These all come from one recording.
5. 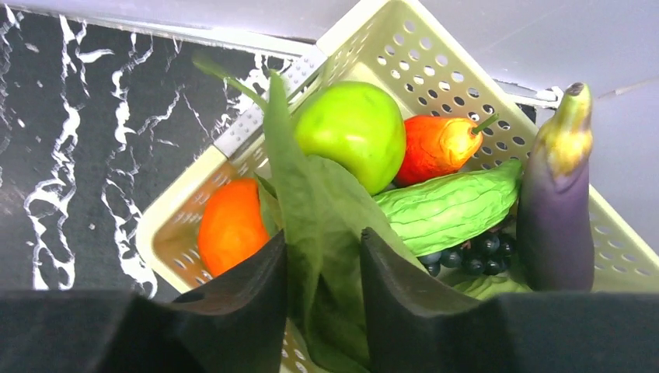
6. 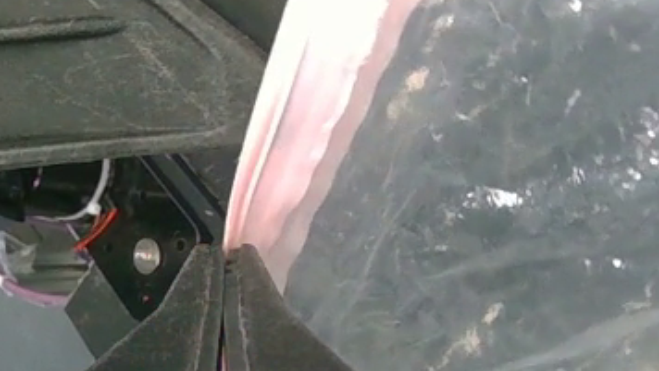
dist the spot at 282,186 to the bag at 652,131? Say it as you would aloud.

Twenty-two centimetres.

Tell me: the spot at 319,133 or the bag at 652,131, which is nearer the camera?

The spot at 319,133.

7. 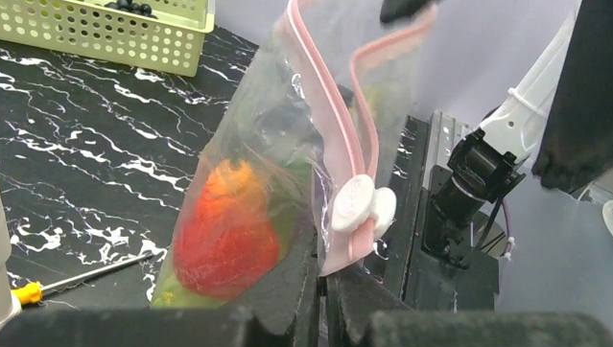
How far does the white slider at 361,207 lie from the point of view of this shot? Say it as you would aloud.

Ten centimetres.

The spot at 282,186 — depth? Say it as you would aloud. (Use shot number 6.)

Fourteen centimetres.

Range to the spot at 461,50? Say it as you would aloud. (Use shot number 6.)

Thirty-five centimetres.

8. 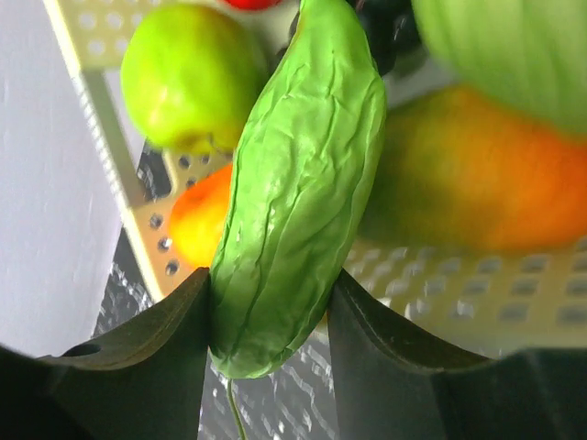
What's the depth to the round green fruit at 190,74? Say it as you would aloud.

Eighteen centimetres.

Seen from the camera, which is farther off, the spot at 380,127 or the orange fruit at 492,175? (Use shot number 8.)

The orange fruit at 492,175.

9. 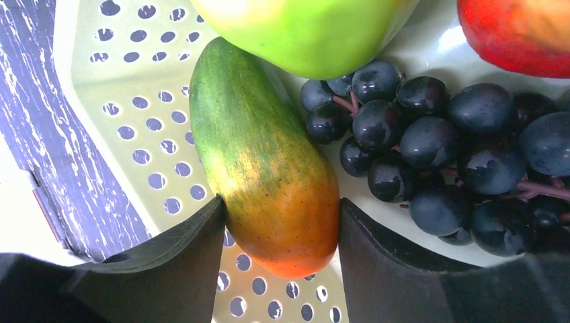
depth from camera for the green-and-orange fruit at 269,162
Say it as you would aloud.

Twelve centimetres.

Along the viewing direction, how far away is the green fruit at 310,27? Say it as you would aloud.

Eight centimetres.

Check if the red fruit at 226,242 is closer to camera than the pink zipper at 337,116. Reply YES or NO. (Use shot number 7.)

NO.

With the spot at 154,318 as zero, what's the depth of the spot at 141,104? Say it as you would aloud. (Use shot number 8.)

Ten centimetres.

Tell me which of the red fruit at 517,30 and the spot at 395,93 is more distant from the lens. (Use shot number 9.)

The spot at 395,93.

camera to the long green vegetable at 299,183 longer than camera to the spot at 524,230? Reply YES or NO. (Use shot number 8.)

NO.

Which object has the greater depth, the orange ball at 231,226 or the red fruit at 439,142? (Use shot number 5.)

The red fruit.

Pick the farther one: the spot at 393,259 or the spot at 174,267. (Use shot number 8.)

The spot at 174,267.

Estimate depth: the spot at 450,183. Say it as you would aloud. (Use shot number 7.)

Fifty-six centimetres.

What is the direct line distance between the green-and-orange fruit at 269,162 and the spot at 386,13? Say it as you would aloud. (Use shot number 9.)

Seven centimetres.

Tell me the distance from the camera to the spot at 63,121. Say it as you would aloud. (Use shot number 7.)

Fifty centimetres.

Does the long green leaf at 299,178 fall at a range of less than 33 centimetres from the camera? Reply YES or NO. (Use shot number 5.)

YES.

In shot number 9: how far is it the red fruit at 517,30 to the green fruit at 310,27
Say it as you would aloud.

Five centimetres.

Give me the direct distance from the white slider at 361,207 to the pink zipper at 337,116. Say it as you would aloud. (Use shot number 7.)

Three centimetres.

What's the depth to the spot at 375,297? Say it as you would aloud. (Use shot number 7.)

Eight centimetres.

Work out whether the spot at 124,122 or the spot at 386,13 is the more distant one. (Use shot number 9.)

The spot at 124,122.

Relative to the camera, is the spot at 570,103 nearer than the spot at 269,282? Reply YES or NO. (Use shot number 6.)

NO.

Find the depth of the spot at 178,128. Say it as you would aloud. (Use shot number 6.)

Fourteen centimetres.

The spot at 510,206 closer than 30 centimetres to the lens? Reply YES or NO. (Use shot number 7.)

NO.

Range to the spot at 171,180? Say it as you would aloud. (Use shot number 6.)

Forty-five centimetres.

